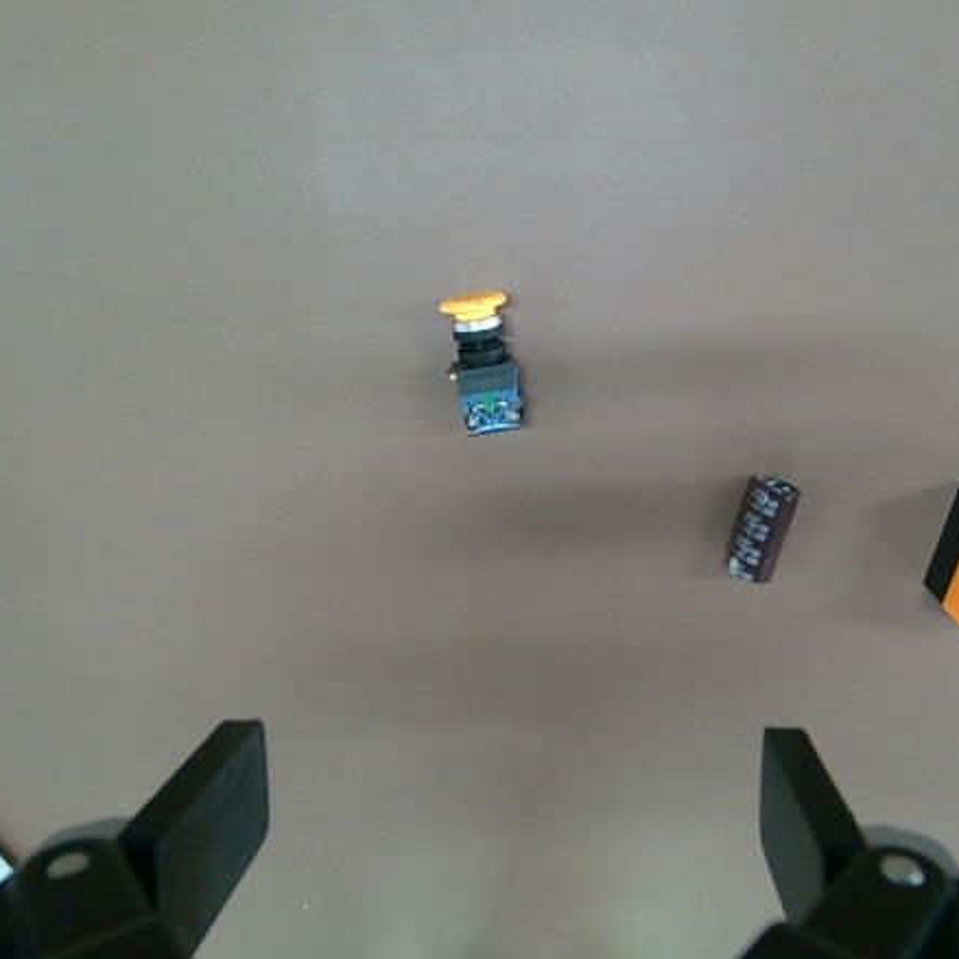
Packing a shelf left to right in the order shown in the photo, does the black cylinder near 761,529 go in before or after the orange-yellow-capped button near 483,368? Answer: After.
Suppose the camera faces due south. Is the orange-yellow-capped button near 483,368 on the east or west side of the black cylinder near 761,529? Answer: East.
